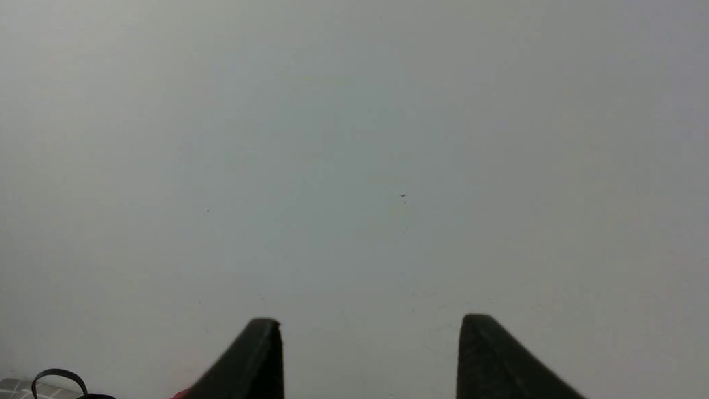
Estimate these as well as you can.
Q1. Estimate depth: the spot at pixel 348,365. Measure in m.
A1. 0.79 m

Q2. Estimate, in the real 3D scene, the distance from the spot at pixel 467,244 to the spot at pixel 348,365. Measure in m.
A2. 0.24 m

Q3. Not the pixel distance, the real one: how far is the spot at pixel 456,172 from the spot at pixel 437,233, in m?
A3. 0.08 m

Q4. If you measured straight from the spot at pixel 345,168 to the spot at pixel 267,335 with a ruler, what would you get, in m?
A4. 0.57 m

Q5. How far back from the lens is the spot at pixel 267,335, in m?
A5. 0.11 m

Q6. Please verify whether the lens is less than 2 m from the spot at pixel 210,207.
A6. Yep

